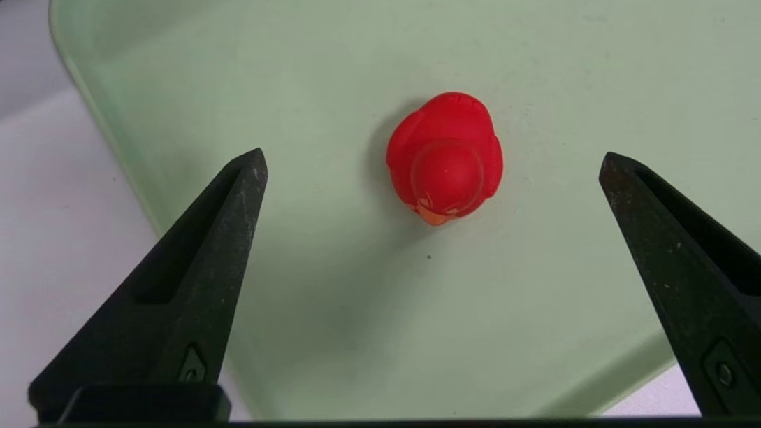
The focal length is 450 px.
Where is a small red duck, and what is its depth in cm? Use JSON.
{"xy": [445, 156], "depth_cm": 15.7}
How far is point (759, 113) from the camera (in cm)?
20.9
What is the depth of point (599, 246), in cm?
19.7
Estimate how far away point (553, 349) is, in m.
0.19
